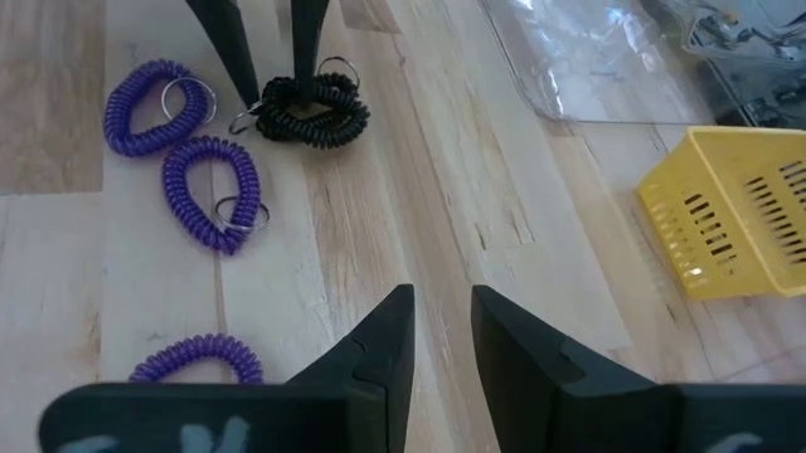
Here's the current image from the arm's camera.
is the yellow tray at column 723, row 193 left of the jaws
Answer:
No
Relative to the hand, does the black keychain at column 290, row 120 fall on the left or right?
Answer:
I'd say left.
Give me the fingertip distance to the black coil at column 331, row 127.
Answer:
Something like 0.135 meters.
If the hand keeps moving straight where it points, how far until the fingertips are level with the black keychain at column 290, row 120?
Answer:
About 0.116 meters, forward only.
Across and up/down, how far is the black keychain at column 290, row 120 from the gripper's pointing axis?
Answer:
It's 0.069 meters to the left and 0.034 meters up.
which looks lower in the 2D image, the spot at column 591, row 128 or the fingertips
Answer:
In the 2D image, the fingertips appear lower than the spot at column 591, row 128.
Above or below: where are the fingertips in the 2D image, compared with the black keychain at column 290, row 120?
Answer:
In the 2D image, the fingertips are below the black keychain at column 290, row 120.
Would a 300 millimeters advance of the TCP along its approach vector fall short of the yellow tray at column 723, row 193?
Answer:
No
